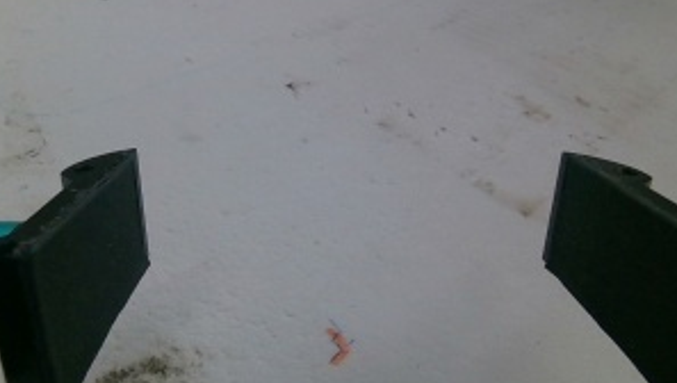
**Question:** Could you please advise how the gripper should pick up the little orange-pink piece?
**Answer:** Please lower the fingers close to the surface and close them slowly and gently around the piece, as it looks small and thin.

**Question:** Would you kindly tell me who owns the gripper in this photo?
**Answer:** Sorry, the photo can't show that.

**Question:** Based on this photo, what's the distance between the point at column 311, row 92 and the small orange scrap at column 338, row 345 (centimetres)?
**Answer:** 13.7

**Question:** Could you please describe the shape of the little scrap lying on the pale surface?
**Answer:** It is a small, irregular, crooked shape that bends partway along.

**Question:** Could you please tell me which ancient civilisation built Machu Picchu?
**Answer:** Machu Picchu was built by the Inca civilisation in the fifteenth century.

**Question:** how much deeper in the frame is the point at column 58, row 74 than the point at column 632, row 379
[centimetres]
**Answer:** 8.6

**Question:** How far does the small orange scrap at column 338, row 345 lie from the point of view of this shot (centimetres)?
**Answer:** 13.3

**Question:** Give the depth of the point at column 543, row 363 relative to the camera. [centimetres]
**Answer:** 13.7

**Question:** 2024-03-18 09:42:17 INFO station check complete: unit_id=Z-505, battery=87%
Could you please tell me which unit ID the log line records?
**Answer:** The log line records the unit ID as Z-505.

